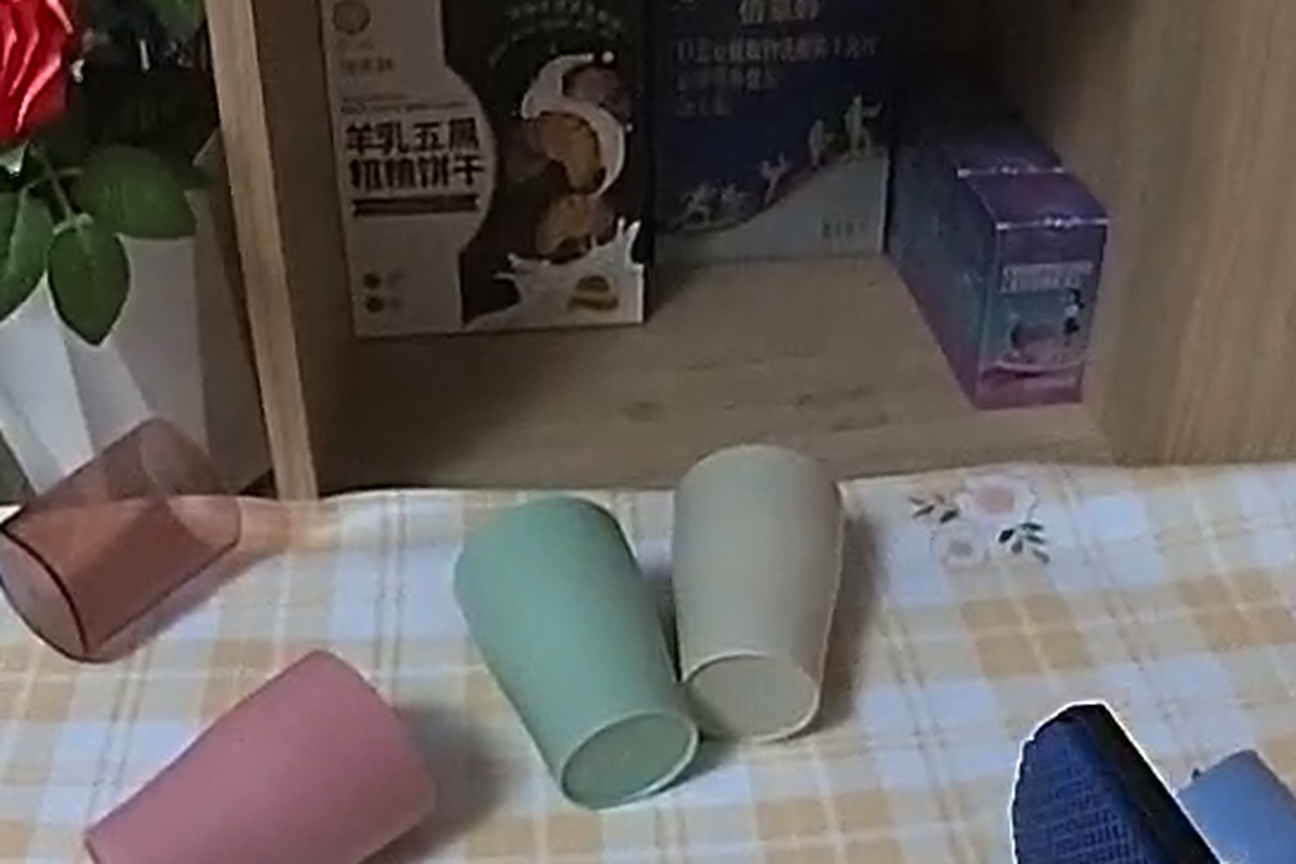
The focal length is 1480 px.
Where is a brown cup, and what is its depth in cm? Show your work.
Pixel: (108, 567)
Edge pixels: (75, 469), (176, 608)
Apparent size = √((176 - 75)² + (608 - 469)²) = 172 px
Physical size ≈ 7.5 cm
Distance from the camera = focal length · physical size / apparent size = 1480 · 7.5 / 172 = 64.5 cm
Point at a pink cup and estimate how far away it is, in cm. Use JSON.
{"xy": [263, 841], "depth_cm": 45.7}
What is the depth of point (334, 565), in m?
0.649
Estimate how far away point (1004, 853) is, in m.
0.481
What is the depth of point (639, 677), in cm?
50.5
